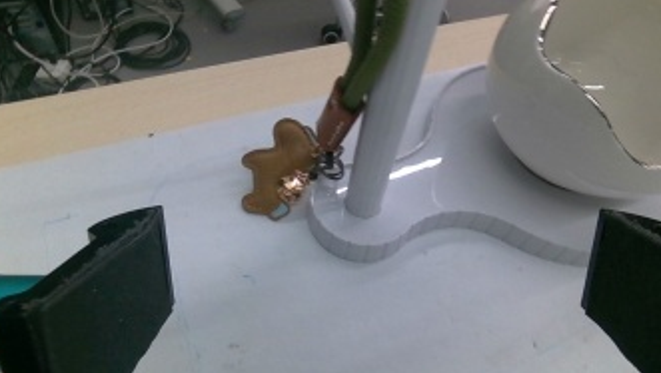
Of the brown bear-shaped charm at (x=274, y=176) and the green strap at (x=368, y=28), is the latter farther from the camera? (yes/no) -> No.
